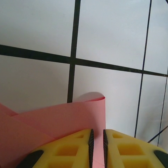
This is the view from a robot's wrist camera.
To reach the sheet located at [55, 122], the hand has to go left.
